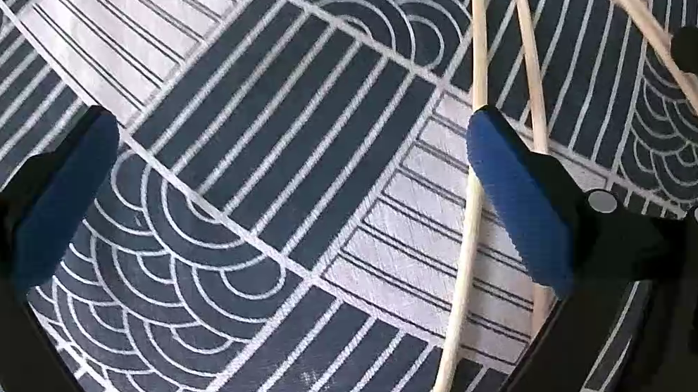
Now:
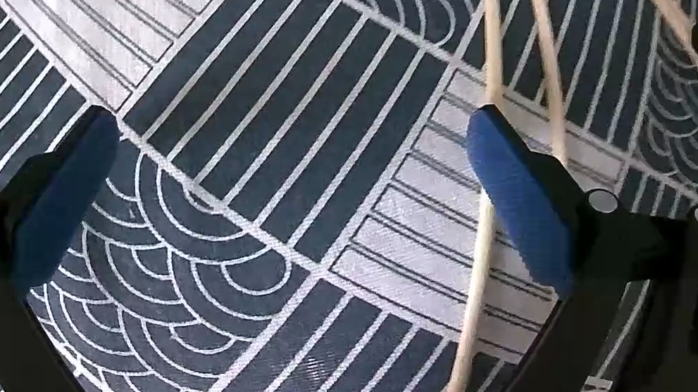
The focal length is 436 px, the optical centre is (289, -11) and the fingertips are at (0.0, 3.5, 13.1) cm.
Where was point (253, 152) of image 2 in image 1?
[252, 166]
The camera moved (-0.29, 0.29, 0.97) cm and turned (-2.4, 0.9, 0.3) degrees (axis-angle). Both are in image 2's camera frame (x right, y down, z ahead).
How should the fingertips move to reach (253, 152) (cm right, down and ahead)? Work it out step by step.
Match in image 1: (252, 166)
Lens distortion: small
With the camera's turn undone = (252, 166) rotated by (2.4, -0.9, -0.3) degrees = (247, 146)
Parallax in x = 247 − 253 = -6 px, too small to triangulate
Depth by eye ≈ 11.8 cm
Right of the camera ≈ -1.0 cm
Down from the camera ≈ 4.6 cm
From the fingertips = (right, down, depth) − fingertips = (-1.0, 4.6, 11.8) − (0.0, 3.5, 13.1) = (-1.0, 1.1, -1.3) cm
Between the fingers? yes
